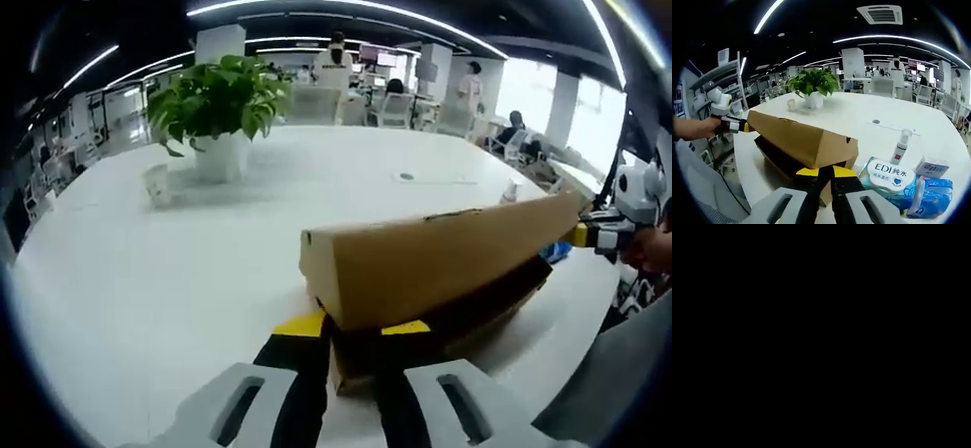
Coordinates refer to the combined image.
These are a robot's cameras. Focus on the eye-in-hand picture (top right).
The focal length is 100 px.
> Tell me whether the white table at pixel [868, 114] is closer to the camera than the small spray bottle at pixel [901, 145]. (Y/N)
N
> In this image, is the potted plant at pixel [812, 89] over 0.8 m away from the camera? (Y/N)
N
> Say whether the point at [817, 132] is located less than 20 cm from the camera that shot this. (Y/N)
Y
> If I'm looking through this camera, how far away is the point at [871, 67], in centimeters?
I'd estimate 506.7 cm.
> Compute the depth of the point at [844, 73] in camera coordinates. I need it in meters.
I'd estimate 4.998 m.
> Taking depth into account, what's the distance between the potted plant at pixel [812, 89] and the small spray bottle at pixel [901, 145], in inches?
They're about 21.1 in apart.
